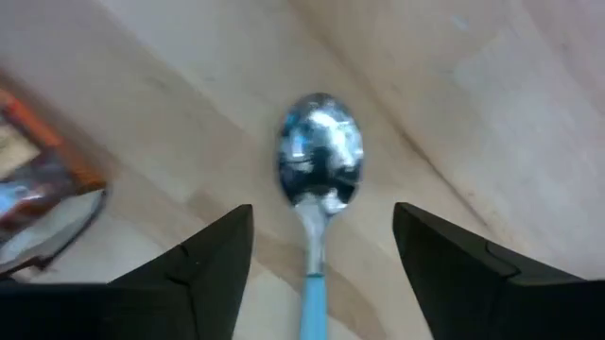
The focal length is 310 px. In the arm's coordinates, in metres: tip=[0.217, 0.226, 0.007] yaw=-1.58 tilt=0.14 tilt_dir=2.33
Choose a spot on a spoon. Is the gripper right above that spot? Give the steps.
Spoon: pixel (318, 179)
Where the gripper would land: (330, 211)
Gap right in the image: about -0.005 m
Gap up in the image: about 0.013 m
Image right, in the arm's axes = (cos(yaw), sin(yaw)) = (cos(-1.58), sin(-1.58)) = (-0.009, -1.000)
Image up, in the arm's axes = (-sin(yaw), cos(yaw)) = (1.000, -0.009)
Move = gap right * image right + gap up * image up = -0.005 * (-0.009, -1.000) + 0.013 * (1.000, -0.009) = (0.013, 0.005) m
Target = tip + move = (0.217, 0.226) + (0.013, 0.005) = (0.230, 0.231) m
Length of the move = sqrt(0.013^2 + 0.005^2) = 0.014 m
Lined up (within 0.02 m)? 0.014 < 0.02, so yes
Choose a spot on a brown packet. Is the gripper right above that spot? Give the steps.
Brown packet: pixel (43, 204)
Where the gripper would land: (330, 211)
Gap right in the image: about -0.093 m
Gap up in the image: about 0.010 m
Image right, in the arm's axes = (cos(yaw), sin(yaw)) = (cos(-1.58), sin(-1.58)) = (-0.009, -1.000)
Image up, in the arm's axes = (-sin(yaw), cos(yaw)) = (1.000, -0.009)
Move = gap right * image right + gap up * image up = -0.093 * (-0.009, -1.000) + 0.010 * (1.000, -0.009) = (0.011, 0.093) m
Target = tip + move = (0.217, 0.226) + (0.011, 0.093) = (0.228, 0.319) m
Length of the move = sqrt(0.011^2 + 0.093^2) = 0.094 m
Lined up (within 0.02 m)? 0.094 >= 0.02, so no
